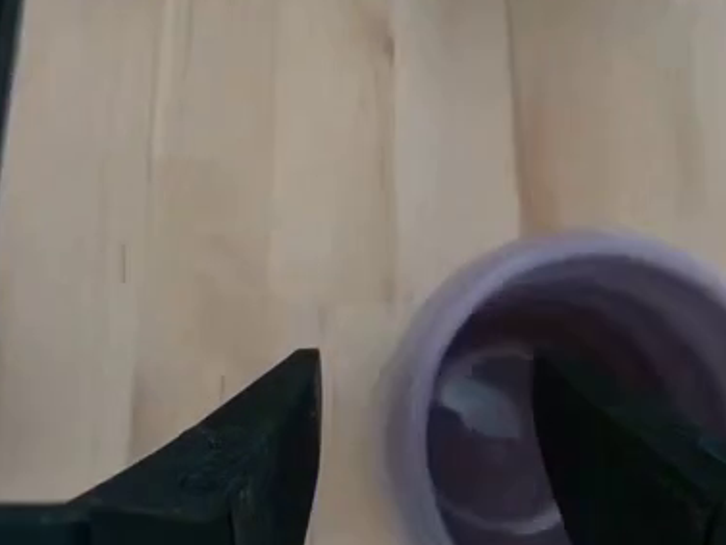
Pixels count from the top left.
Input: How far should I advance the hand so its fingertips are level with the purple ribbed mug? Report lengths in millimeters. Answer in JSON.
Output: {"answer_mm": 20}
Input: Relative to where the hand is now, is the purple ribbed mug left or right? Answer in JSON.
Output: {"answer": "right"}
